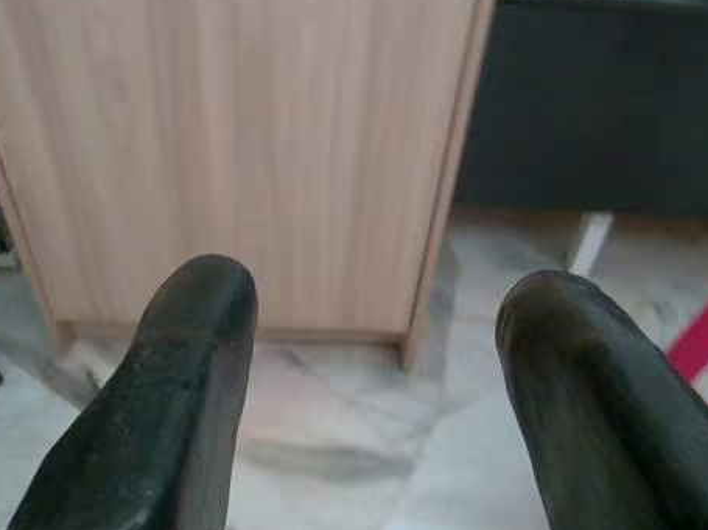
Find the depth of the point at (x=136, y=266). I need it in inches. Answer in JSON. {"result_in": 33.6}
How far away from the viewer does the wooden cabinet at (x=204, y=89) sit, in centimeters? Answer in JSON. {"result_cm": 69.4}
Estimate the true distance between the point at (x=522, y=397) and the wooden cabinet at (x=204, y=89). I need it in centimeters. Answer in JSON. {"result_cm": 66.1}
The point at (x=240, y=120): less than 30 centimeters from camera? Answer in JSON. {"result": false}
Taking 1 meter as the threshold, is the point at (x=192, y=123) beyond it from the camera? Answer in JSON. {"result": false}
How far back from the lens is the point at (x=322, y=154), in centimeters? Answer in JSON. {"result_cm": 75.7}
